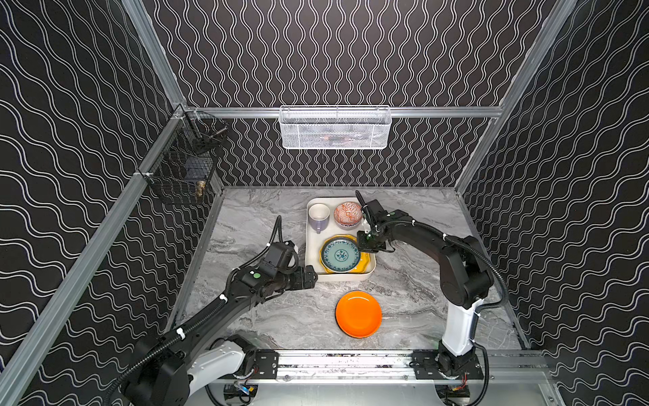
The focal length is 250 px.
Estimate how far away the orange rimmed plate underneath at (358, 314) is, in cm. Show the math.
True size ≈ 14.8 cm
Edge pixels: (353, 337), (364, 291)
Size in the image = sqrt((364 - 353)^2 + (337 - 291)^2) = 47 px
Depth = focal length * true size / size in the image = 250 * 14.8 / 47 = 78.7 cm
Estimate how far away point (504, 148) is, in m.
0.95
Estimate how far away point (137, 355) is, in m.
0.41
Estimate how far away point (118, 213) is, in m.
0.62
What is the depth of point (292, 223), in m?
1.09
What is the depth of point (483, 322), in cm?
84.1
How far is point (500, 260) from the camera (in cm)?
97.3
